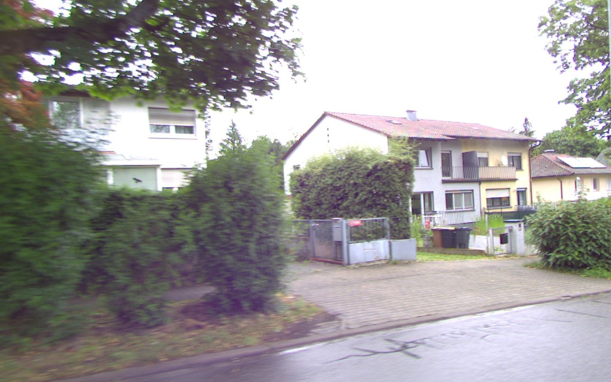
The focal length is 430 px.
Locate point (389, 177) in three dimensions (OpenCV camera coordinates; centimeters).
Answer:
(228, -35, 1176)

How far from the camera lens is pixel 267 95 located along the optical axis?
6871mm

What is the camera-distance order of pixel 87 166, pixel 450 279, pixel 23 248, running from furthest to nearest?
pixel 450 279 > pixel 87 166 > pixel 23 248

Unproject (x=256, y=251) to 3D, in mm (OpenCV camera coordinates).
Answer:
(-700, 840, 6113)

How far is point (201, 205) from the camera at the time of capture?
5.98m

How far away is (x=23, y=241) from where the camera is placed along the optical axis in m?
4.66

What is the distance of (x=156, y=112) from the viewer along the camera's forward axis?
1855cm

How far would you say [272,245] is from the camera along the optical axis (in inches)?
250

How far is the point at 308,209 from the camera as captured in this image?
596 inches

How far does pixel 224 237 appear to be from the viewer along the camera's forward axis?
593cm

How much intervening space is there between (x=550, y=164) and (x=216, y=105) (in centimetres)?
4897

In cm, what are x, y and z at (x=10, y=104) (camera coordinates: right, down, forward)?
(-554, -156, 803)

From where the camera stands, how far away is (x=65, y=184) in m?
4.72

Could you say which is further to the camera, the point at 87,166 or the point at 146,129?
the point at 146,129

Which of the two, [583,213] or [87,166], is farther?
[583,213]

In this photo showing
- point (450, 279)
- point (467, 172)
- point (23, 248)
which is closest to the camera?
point (23, 248)

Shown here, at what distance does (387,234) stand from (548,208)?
4494 mm

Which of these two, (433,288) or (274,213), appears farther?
(433,288)

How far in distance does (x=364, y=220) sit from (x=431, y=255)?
294 centimetres

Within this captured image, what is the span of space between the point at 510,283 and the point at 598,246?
3.80 m

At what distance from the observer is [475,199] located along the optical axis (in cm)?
3149

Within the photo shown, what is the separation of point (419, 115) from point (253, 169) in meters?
33.1

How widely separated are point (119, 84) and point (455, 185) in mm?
26443
